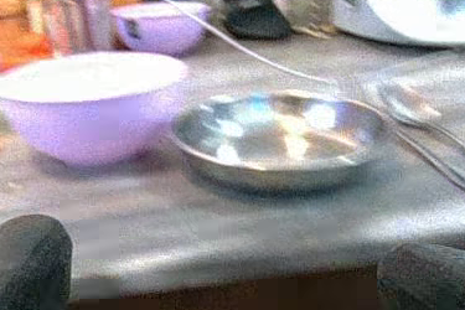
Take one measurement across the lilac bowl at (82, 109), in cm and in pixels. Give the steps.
Actual size ~ 12.9 cm
Opposite edges: (0, 109), (180, 109)
Apparent size = 180 - 0 = 180 px
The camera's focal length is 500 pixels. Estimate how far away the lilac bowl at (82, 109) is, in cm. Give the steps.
Distance from the camera = focal length * actual size / apparent size = 500 * 12.9 / 180 = 35.8 cm
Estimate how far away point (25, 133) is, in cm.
36.1
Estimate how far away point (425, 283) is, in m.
0.089
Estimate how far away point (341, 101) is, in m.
0.399
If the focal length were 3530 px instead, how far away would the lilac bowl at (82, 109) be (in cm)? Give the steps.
Distance from the camera = focal length * actual size / apparent size = 3530 * 12.9 / 180 = 253.0 cm
